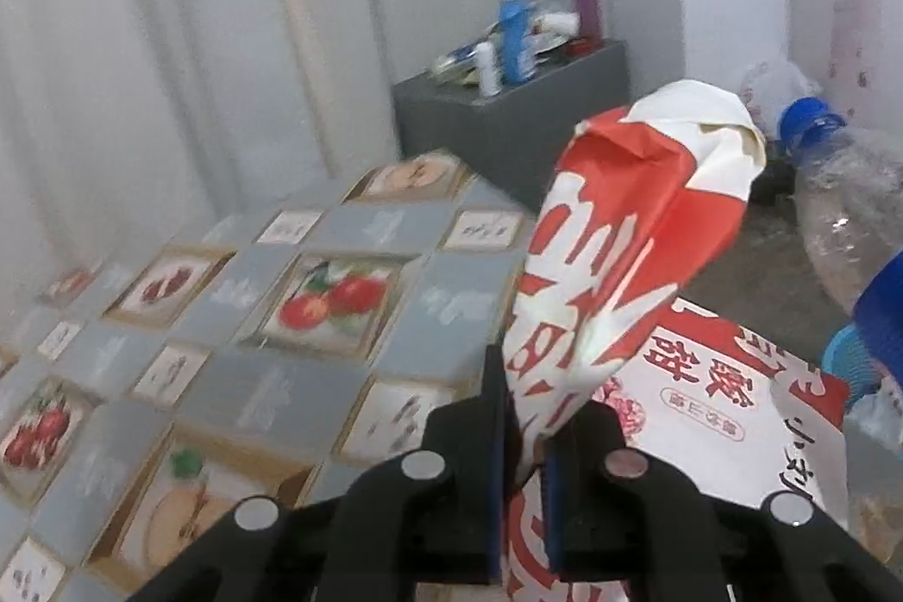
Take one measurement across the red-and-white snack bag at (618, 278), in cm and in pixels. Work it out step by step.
True span ≈ 2.8 cm
Edges: (541, 213), (662, 315)
Span in pixels = √((662 − 541)² + (315 − 213)²) = 158 px
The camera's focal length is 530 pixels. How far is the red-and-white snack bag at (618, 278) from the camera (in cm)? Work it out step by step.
Distance from the camera = focal length × true span / span in pixels = 530 × 2.8 / 158 = 9.4 cm
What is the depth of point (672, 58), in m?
1.30
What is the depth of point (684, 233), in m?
0.08
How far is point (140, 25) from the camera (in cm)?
88.9
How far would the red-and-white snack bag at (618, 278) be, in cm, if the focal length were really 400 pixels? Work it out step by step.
Distance from the camera = focal length × true span / span in pixels = 400 × 2.8 / 158 = 7.1 cm
